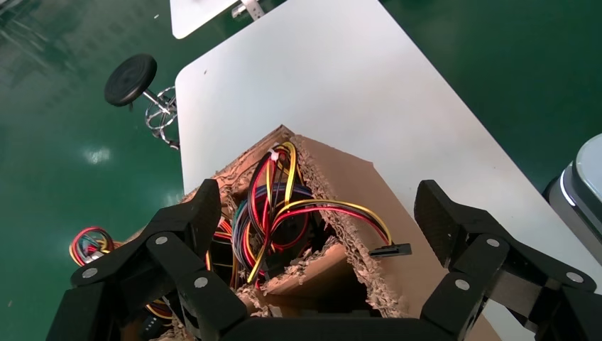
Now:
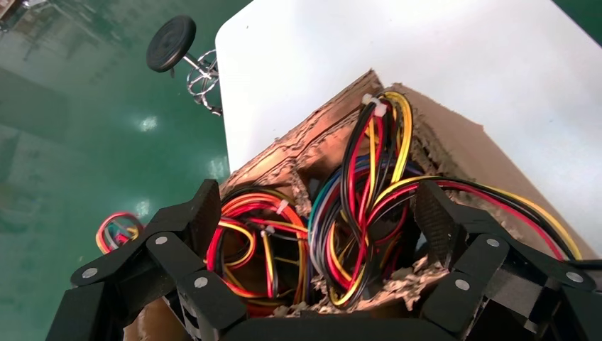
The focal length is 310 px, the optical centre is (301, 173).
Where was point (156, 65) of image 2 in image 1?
[115, 99]
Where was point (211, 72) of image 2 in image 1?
[171, 108]
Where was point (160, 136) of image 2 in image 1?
[112, 167]
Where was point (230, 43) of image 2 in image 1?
[188, 86]
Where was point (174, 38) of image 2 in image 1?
[135, 75]
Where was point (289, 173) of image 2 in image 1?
[226, 197]
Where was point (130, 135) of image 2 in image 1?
[80, 166]
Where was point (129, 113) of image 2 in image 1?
[80, 144]
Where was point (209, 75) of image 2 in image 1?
[168, 110]
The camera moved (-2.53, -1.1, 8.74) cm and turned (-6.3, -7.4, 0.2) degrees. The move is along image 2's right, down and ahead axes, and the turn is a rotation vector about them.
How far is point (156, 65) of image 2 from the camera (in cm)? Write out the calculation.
Match in image 1: (115, 99)
Lens distortion: small
With the camera's turn undone = (115, 99) rotated by (6.3, 7.4, -0.2) degrees = (161, 69)
Disparity in x = 161 - 156 = 5 px, too small to triangulate
Depth ≈ 154.0 cm
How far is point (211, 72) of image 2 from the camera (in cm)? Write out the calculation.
Match in image 1: (171, 108)
Lens distortion: small
With the camera's turn undone = (171, 108) rotated by (6.3, 7.4, -0.2) degrees = (213, 76)
Disparity in y = 76 - 72 = 4 px, too small to triangulate
Depth ≈ 181.4 cm
